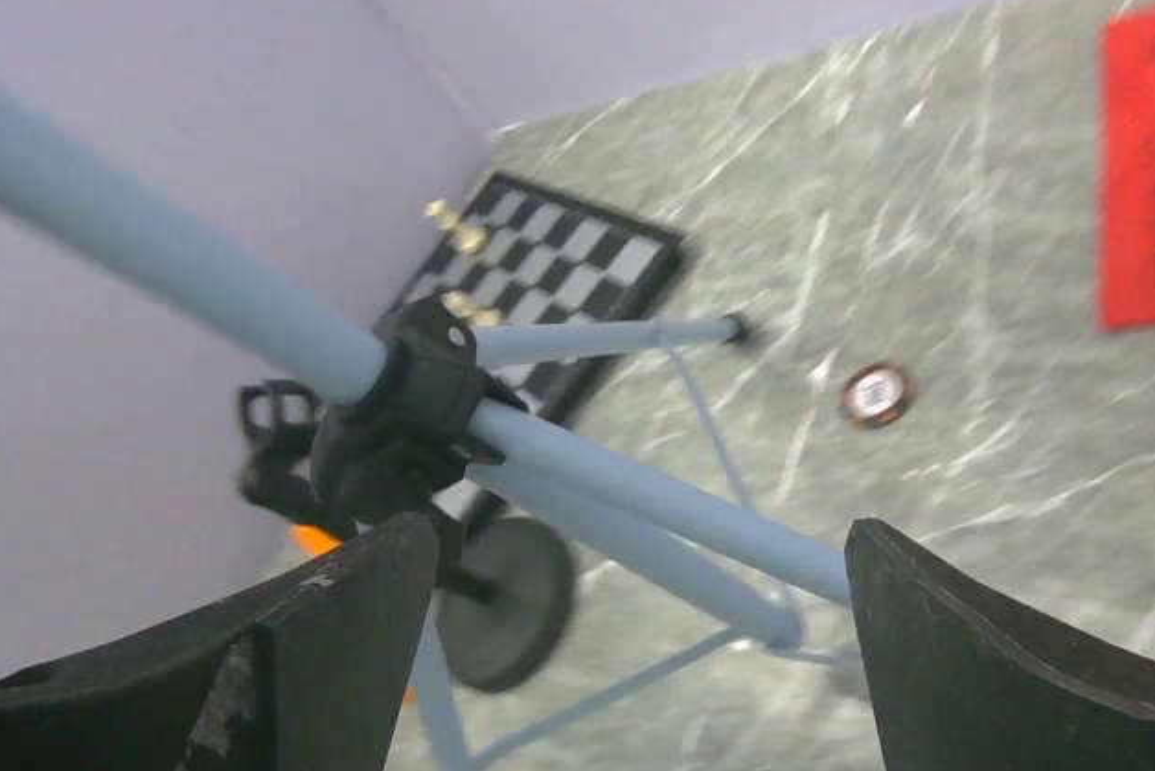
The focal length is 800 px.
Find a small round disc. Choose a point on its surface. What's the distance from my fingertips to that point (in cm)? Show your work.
Where the fingertips would meet: at (636, 533), depth ≈ 14.9 cm
Small round disc: at (878, 391), depth ≈ 42.9 cm
Forward = object depth − fingertip depth = 42.9 − 14.9 = 28.0 cm
Right of the fingertips ≈ 11.9 cm
Down from the fingertips ≈ -4.1 cm
Distance = √(forward² + right² + down²) = √(28.0² + 11.9² + (-4.1)²) = 30.7 cm
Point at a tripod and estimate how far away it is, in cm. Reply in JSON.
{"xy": [444, 422], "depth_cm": 20.0}
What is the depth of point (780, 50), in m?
0.636
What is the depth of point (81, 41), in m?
0.624
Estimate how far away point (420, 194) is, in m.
0.855
